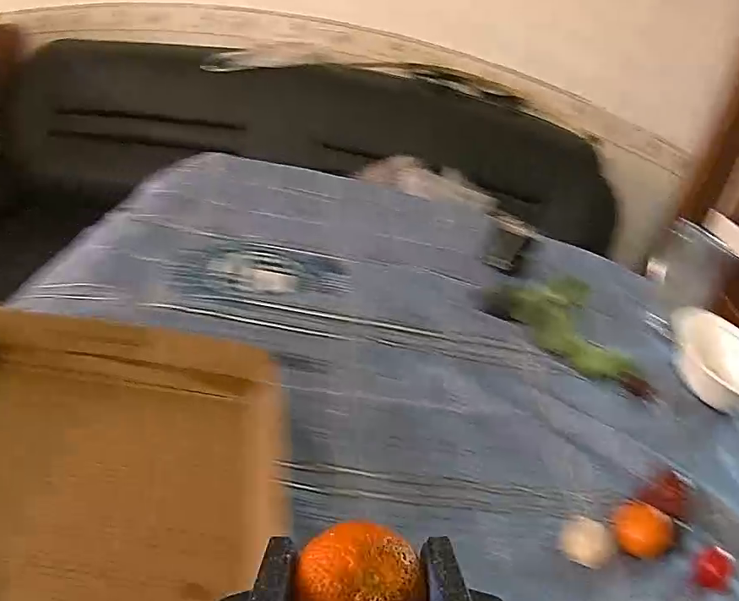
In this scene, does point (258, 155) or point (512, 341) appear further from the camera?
point (258, 155)

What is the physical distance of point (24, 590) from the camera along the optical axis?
163 millimetres

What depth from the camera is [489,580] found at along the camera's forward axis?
24.7 cm

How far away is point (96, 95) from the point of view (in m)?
1.284

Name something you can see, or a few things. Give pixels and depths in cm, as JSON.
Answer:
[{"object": "cardboard box", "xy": [59, 473], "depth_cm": 22.2}, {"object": "speckled orange", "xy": [361, 592], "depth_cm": 9.2}, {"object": "blue checked tablecloth", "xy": [448, 423], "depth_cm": 35.1}]

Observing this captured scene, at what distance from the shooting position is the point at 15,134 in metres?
1.258

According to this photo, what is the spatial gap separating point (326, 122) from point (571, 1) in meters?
0.886

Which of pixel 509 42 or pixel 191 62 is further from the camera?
pixel 509 42

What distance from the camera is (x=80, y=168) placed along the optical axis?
1.288 m

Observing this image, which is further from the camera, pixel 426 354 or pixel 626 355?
pixel 626 355

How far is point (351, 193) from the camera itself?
2.299 ft

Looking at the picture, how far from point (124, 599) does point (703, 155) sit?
170.7cm

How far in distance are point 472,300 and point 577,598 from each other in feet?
1.052

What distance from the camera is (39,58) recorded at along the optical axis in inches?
49.49

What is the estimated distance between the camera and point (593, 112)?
1521 mm

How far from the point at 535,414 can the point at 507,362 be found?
64mm

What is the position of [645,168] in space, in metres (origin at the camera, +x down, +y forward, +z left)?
(-0.496, 1.571, -0.928)

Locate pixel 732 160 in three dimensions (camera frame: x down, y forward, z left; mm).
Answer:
(-485, 1243, -1062)
